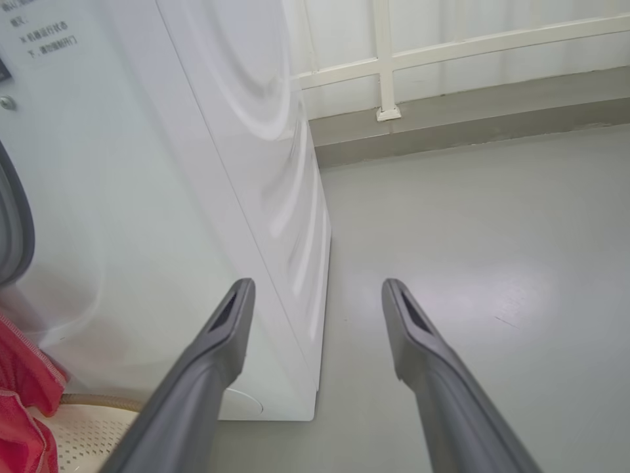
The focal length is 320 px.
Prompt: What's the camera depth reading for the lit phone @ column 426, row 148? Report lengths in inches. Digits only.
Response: Not in this picture.

Prompt: Camera distance of the floor @ column 500, row 296? Report lengths in inches. Digits only.
Response: 22.1

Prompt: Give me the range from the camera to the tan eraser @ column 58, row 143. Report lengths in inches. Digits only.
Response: No tan eraser visible.

